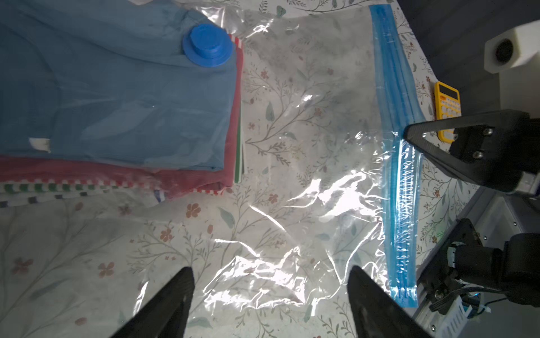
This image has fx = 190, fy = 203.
Is this statement true or false: the cap at <207, 45> is not to the right of the blue zip strip at <394, 80>?

true

Suppose a light puff of air blows the blue zip strip at <394, 80> slightly toward the camera's right. Do the blue zip strip at <394, 80> and the cap at <207, 45> end up closer together or further apart?

further apart

